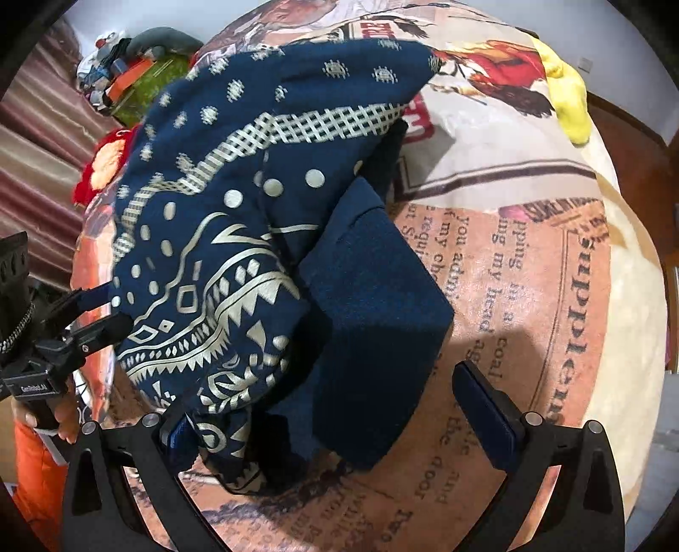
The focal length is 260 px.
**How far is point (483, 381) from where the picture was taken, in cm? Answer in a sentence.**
The z-distance from the camera to point (483, 381) is 8.2 centimeters.

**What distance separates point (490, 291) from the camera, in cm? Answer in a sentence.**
Relative to the camera, point (490, 291) sits at a depth of 11.2 centimeters.

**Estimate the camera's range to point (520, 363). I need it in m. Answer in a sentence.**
Point (520, 363) has a depth from the camera of 0.096 meters.

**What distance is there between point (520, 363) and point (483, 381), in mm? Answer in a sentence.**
The direct distance between point (520, 363) and point (483, 381) works out to 32 millimeters.

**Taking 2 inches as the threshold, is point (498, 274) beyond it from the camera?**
Yes

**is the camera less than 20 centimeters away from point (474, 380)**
Yes

